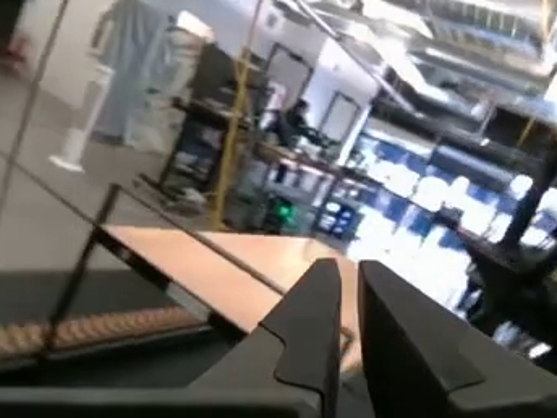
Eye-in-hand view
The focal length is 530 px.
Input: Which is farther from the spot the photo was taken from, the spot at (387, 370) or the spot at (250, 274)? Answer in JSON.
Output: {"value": "spot at (250, 274)"}
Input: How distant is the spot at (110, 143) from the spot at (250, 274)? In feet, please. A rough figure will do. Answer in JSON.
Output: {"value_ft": 17}
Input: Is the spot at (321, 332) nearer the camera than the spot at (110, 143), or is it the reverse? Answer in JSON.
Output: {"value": "spot at (321, 332)"}
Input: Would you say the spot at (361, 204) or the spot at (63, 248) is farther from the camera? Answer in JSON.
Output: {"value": "spot at (361, 204)"}
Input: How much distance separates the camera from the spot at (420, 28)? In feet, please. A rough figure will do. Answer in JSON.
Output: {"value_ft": 16}
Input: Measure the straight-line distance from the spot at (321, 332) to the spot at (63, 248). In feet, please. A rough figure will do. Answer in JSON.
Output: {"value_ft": 10}
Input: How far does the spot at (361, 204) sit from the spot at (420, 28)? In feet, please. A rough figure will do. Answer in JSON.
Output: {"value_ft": 6}
